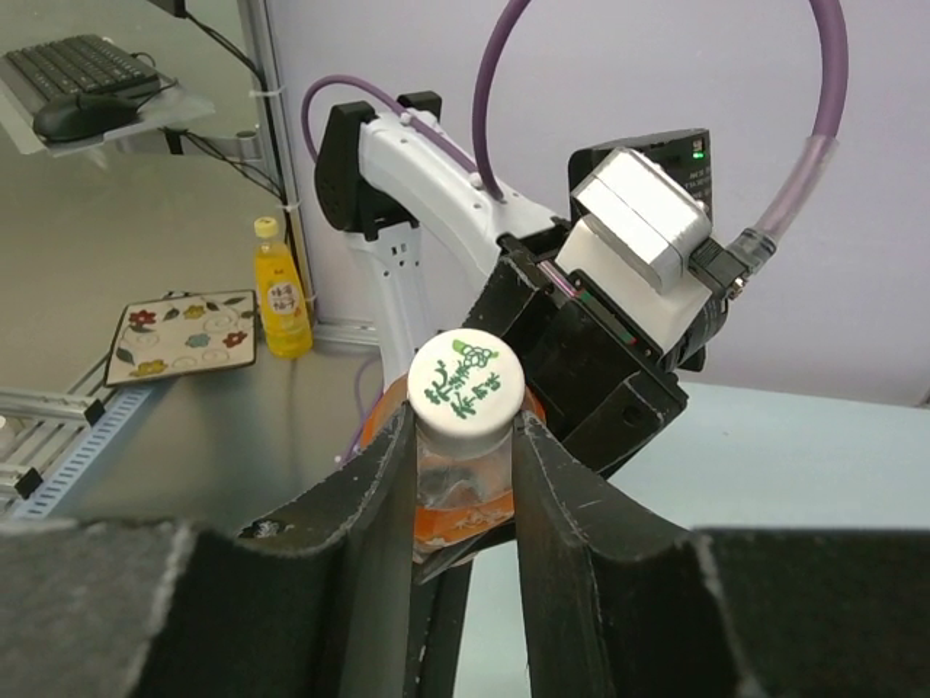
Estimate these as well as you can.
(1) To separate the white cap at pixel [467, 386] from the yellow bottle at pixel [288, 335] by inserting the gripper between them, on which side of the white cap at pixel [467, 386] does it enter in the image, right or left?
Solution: Left
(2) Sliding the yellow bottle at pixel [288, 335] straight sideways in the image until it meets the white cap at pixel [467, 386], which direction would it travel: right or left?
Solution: Right
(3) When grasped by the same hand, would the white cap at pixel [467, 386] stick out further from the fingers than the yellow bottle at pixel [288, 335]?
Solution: No
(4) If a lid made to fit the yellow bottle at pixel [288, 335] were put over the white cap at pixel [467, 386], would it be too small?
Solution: No
